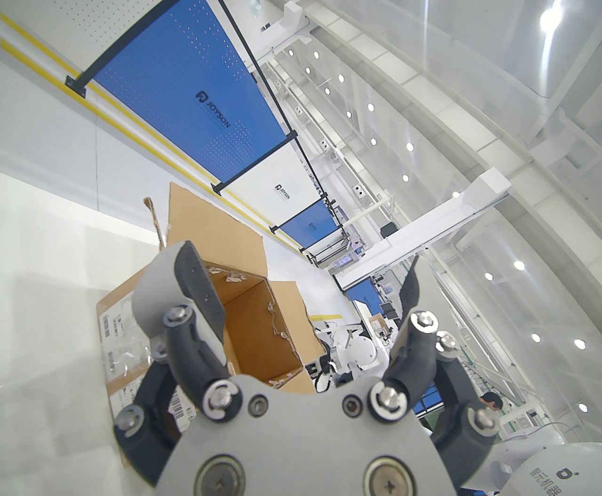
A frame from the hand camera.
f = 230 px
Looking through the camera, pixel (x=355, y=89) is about 6.37 m away.
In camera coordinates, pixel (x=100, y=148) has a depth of 1.39 m.
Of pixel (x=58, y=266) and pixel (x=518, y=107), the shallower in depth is pixel (x=58, y=266).
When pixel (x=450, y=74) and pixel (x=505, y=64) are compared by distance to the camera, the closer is pixel (x=505, y=64).
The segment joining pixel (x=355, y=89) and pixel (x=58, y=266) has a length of 7.86 m.
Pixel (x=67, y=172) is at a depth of 1.09 m.
